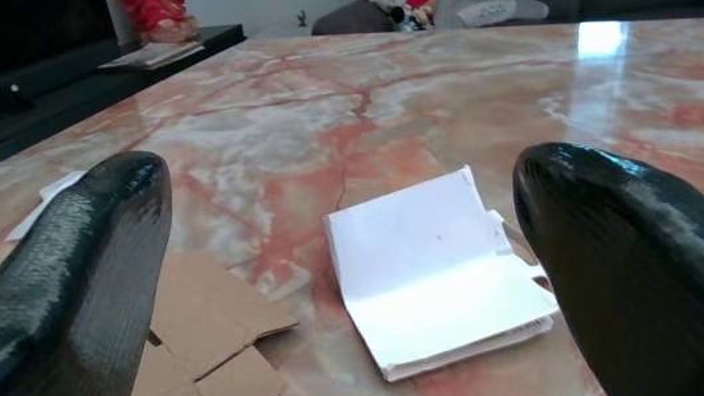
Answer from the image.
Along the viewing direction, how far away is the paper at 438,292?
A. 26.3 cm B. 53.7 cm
A

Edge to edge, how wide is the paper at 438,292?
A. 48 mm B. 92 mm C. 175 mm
B

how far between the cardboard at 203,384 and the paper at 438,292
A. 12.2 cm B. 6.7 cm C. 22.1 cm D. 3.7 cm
A

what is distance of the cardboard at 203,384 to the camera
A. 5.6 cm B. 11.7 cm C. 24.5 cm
C

